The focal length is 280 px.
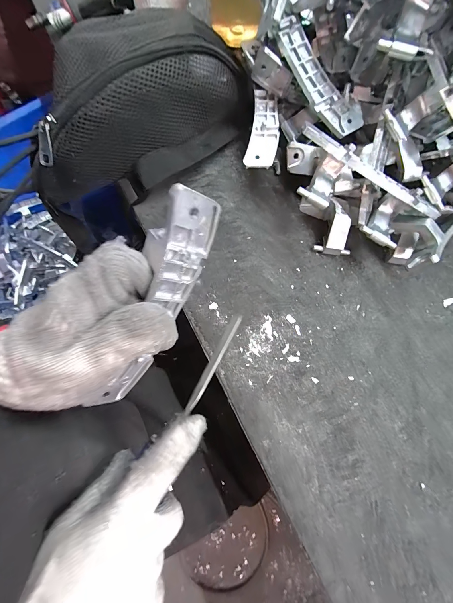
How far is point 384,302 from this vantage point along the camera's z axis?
0.300 meters

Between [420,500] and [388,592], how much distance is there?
8.2 centimetres

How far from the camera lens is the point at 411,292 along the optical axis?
0.998 ft

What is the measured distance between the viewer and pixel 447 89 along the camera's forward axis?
23.1 centimetres

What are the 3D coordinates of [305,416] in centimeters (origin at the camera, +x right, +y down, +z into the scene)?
(7.8, 11.4, 27.3)

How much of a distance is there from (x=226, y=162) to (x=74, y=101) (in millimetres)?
160

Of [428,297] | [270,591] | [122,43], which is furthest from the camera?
[270,591]

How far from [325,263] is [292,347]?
101mm

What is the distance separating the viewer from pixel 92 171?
30.1 centimetres

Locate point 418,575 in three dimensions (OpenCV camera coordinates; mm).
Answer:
(173, 247, 249)

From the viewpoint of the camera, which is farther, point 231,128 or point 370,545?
point 231,128

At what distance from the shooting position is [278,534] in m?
0.917

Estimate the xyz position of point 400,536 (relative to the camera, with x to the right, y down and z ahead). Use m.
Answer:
(0.160, 0.217, 0.255)

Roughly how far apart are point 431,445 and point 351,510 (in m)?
0.101

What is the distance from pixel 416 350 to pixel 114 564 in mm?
314

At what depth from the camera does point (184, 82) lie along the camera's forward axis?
275 millimetres

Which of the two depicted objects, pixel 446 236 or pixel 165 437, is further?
pixel 446 236

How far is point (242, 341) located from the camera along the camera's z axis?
28.7 centimetres

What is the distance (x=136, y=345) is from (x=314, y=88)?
282 millimetres

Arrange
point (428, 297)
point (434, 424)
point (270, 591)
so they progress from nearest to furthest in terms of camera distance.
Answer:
point (434, 424)
point (428, 297)
point (270, 591)

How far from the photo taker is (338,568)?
24.7cm

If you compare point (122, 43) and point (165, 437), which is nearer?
point (165, 437)

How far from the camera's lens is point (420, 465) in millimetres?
266
